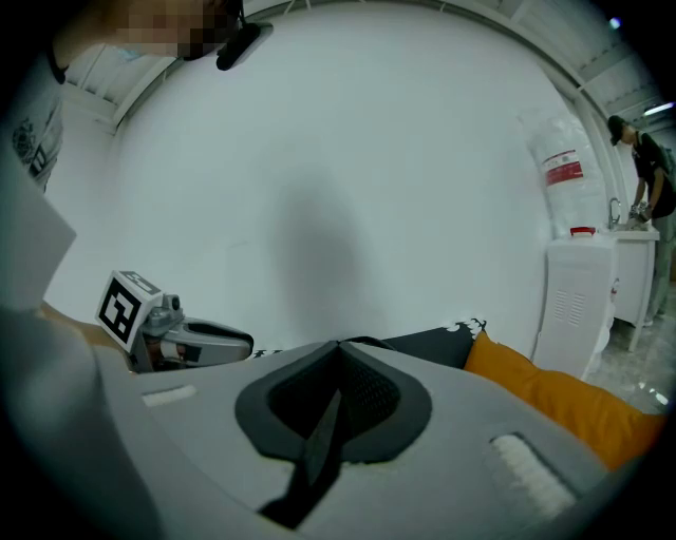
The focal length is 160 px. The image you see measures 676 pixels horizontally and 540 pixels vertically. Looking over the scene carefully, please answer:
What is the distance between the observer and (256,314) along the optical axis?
493mm

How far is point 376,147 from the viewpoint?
40.1 cm

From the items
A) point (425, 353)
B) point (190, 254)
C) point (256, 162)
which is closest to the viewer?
point (425, 353)

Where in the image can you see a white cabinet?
(581, 307)

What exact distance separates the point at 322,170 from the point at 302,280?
33.1 centimetres

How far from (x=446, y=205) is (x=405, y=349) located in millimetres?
438

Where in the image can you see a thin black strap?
[315,448]

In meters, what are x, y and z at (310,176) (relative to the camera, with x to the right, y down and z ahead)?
(-0.084, -0.271, 0.430)

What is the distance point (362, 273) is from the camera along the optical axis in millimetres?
447

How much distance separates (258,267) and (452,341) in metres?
0.628

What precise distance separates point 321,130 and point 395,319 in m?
0.629

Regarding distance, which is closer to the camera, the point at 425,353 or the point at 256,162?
the point at 425,353

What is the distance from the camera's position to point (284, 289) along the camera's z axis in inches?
18.64

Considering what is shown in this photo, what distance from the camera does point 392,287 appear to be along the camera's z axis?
443 mm

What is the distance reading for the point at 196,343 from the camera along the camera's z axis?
0.399 feet

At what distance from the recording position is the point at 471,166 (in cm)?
37.3

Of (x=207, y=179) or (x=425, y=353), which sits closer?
(x=425, y=353)

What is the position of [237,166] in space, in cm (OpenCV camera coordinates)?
(-35.2, -35.6, 44.5)

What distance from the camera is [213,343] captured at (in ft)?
0.433
